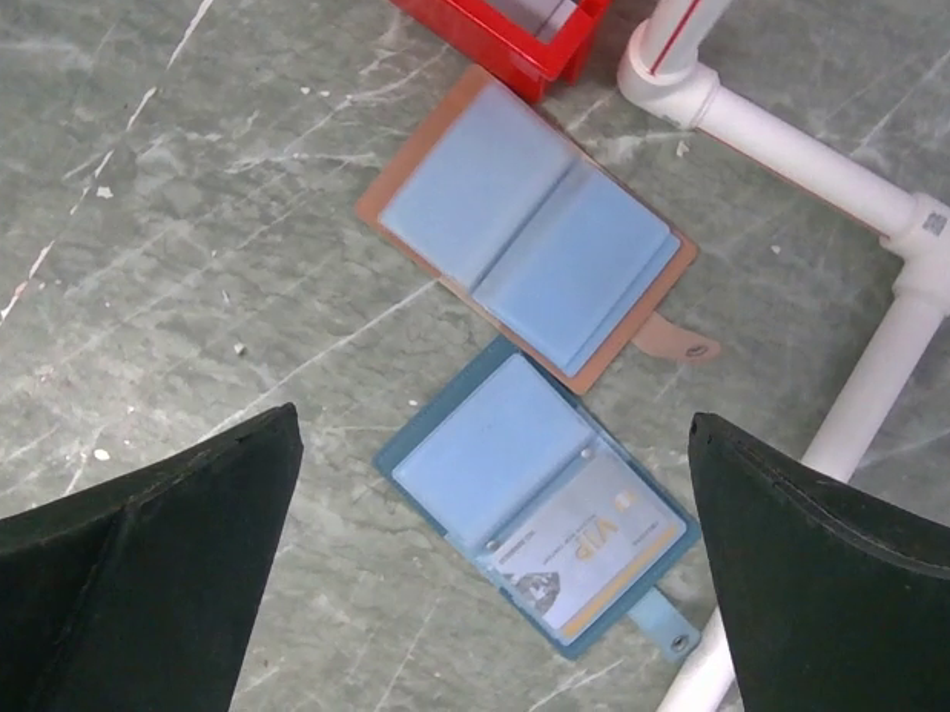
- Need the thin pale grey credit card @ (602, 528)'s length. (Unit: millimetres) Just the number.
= 91
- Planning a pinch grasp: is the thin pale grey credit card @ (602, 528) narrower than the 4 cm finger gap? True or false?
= false
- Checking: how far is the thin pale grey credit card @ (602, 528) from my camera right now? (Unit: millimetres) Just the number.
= 360
